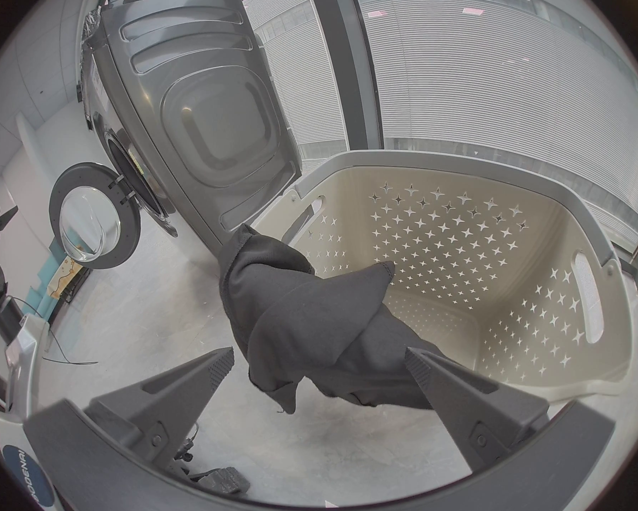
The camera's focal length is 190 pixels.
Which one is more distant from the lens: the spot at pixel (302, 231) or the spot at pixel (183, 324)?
My answer is the spot at pixel (183, 324).

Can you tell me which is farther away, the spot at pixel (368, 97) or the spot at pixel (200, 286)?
The spot at pixel (200, 286), by depth.

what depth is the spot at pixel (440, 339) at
0.351 m.

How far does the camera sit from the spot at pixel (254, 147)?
It's about 0.395 m away.

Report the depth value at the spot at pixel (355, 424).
The camera is 0.286 m from the spot at pixel (355, 424).

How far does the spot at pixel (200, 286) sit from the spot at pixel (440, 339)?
The distance is about 0.818 m.

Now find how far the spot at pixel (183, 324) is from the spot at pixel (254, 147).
That's roughly 0.632 m.

